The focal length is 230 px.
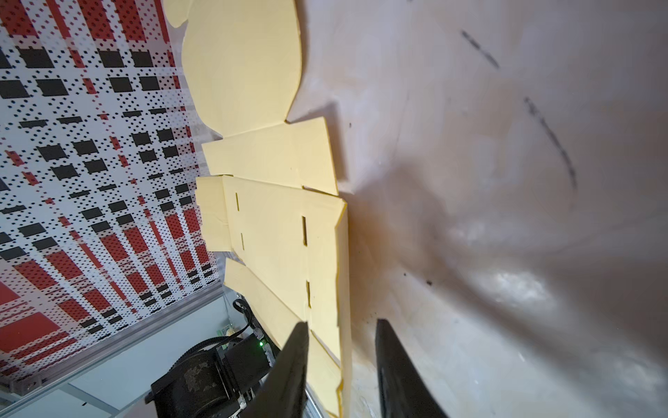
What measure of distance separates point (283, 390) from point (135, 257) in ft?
1.96

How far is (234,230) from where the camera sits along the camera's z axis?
0.981ft

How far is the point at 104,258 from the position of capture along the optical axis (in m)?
0.46

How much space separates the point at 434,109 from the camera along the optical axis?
0.247 feet

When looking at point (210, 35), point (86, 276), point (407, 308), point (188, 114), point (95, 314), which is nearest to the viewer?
point (407, 308)

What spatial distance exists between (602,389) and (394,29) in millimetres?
116

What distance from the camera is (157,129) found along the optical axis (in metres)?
0.40

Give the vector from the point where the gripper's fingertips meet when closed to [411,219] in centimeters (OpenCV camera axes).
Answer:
(3.1, -4.5, 0.2)

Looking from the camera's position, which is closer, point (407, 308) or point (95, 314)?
point (407, 308)

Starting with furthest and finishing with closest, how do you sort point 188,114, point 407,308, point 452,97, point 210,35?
1. point 188,114
2. point 210,35
3. point 407,308
4. point 452,97

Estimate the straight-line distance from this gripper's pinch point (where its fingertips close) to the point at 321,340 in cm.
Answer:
8.1

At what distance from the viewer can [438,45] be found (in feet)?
0.23

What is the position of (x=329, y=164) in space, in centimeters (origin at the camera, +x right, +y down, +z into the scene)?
(-0.4, -1.8, 11.8)

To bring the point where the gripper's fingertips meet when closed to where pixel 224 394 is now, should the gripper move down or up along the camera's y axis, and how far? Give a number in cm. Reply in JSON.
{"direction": "down", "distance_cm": 17.4}

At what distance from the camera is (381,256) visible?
11.7 cm

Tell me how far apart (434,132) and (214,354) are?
383mm

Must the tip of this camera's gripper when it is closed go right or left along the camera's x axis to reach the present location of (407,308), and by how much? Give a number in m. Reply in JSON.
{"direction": "right", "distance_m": 0.035}

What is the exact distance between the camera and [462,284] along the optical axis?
0.09m

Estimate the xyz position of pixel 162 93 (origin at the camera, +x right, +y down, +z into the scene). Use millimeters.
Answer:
(-282, -165, 375)

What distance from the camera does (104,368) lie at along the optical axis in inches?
23.04

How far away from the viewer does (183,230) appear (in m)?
0.53

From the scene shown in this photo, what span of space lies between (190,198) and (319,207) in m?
0.48

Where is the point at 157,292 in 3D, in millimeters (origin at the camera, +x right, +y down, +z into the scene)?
(-452, 206, 584)

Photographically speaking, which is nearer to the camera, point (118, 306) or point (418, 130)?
point (418, 130)

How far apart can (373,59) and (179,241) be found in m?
0.61

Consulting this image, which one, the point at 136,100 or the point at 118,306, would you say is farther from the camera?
the point at 118,306

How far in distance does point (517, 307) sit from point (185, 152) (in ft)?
1.72
